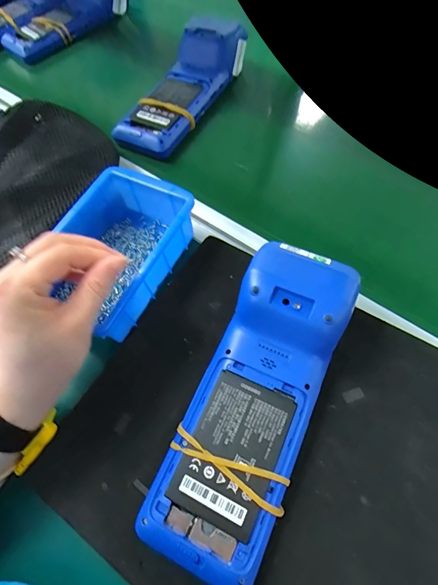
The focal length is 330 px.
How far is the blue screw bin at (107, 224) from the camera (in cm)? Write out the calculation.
Edges: (189, 192), (94, 335)
Real size ≈ 15.5 cm
Apparent size = √((189 − 94)² + (335 − 192)²) = 172 px
Distance = focal length × real size ÷ apparent size = 330 × 15.5 ÷ 172 = 29.7 cm
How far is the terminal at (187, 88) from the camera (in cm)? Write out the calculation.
Edges: (233, 20), (140, 152)
Real size ≈ 20.5 cm
Apparent size = √((233 − 140)² + (152 − 20)²) = 161 px
Distance = focal length × real size ÷ apparent size = 330 × 20.5 ÷ 161 = 42.0 cm
